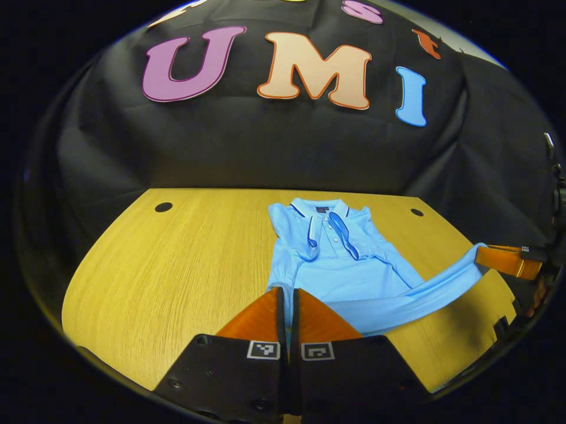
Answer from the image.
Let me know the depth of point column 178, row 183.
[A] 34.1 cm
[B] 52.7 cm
B
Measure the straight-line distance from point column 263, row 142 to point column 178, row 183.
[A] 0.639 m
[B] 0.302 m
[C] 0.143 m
B
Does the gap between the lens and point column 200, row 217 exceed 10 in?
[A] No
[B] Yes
B
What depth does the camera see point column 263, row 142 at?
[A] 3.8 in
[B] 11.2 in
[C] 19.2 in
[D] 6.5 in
C
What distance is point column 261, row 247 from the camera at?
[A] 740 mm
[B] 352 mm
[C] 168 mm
B
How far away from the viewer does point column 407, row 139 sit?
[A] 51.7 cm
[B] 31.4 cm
A
